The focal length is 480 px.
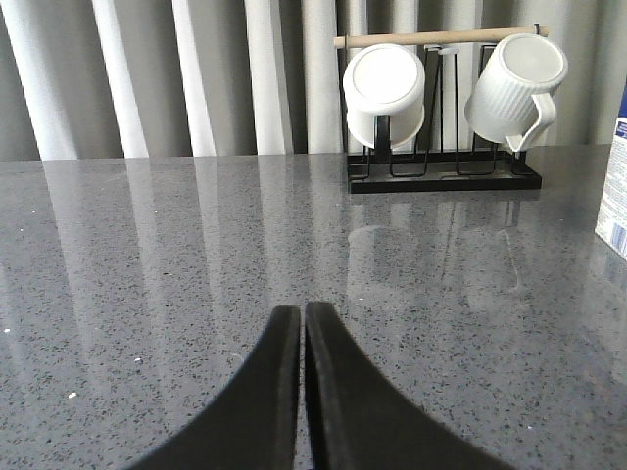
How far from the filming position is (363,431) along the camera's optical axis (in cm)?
6.5

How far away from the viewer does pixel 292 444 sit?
0.074m

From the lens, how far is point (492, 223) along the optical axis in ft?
1.581

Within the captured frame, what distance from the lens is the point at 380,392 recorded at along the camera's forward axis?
74 mm

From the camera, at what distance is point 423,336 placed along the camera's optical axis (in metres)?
0.321

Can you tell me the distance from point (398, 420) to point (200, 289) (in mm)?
342

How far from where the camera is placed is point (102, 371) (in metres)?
0.305

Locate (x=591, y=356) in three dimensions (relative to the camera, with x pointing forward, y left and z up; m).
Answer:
(0.295, -0.168, -0.087)

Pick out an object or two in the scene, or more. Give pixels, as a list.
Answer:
- milk (615,176)

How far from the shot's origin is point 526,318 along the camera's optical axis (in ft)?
1.094

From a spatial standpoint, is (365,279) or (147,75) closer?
(365,279)

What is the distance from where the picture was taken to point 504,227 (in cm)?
47.3

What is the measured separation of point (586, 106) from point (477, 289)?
0.509 metres

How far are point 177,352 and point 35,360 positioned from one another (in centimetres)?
9.3

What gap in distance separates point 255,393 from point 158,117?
2.510ft

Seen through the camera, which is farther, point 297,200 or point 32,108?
point 32,108

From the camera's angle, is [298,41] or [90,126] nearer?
[298,41]

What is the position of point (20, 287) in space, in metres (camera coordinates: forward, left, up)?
(0.409, 0.248, -0.063)
